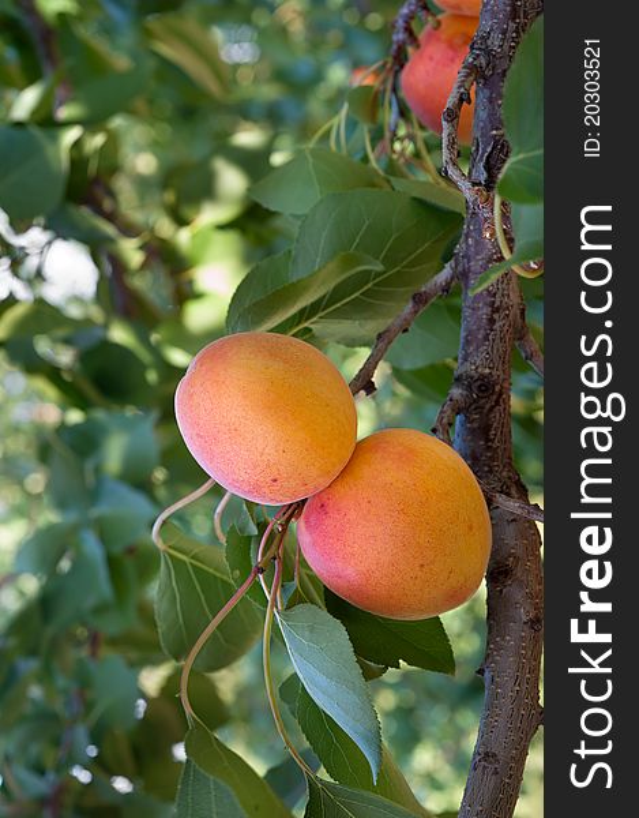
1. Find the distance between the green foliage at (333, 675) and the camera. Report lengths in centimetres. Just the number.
41.9
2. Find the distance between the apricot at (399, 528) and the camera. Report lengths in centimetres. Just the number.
41.5
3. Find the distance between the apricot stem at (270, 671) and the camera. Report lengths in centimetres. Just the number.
43.9
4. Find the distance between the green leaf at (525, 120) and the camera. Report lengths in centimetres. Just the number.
37.7
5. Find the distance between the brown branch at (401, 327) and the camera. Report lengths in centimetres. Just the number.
45.8
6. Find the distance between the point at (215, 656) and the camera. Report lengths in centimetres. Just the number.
51.9
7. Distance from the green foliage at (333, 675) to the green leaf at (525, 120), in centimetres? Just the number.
14.9
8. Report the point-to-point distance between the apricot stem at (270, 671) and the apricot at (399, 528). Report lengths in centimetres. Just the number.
5.8
